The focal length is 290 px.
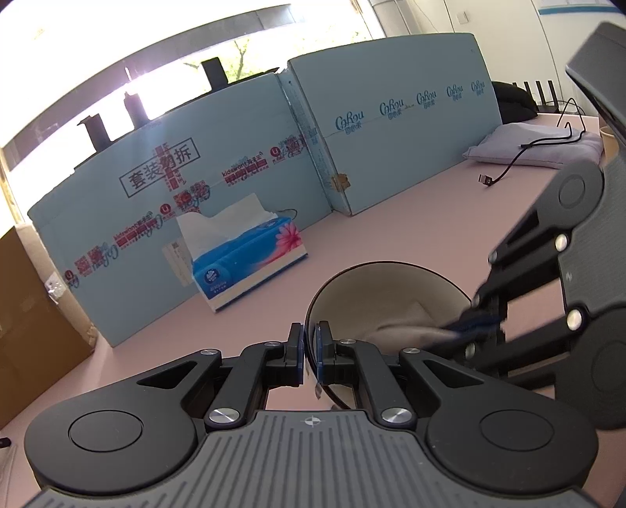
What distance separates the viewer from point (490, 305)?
139mm

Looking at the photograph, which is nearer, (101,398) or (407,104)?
(101,398)

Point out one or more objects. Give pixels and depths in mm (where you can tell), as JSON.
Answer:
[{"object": "black cable", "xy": [509, 164]}, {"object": "bowl", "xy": [391, 285], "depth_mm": 189}, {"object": "blue tissue box", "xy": [247, 254], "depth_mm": 381}, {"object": "folded cloth", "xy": [515, 138], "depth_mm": 433}]

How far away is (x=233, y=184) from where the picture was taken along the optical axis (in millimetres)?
453

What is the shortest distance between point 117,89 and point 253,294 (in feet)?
8.331

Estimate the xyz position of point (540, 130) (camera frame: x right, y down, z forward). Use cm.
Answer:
(46.8, -26.9, 41.8)

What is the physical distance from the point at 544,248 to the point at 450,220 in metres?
0.268

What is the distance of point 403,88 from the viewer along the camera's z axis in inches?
17.47

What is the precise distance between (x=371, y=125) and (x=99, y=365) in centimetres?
62.2

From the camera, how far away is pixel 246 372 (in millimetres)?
86

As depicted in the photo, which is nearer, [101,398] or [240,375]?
[101,398]

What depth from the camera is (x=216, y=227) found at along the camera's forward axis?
41.9 centimetres

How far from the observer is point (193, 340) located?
0.347m

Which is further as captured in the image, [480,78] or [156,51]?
[156,51]

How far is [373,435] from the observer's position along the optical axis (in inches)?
2.02

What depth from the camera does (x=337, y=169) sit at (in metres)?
0.457

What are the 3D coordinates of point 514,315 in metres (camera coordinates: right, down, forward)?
(0.166, 0.044, 0.195)

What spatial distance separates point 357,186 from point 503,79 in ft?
6.472
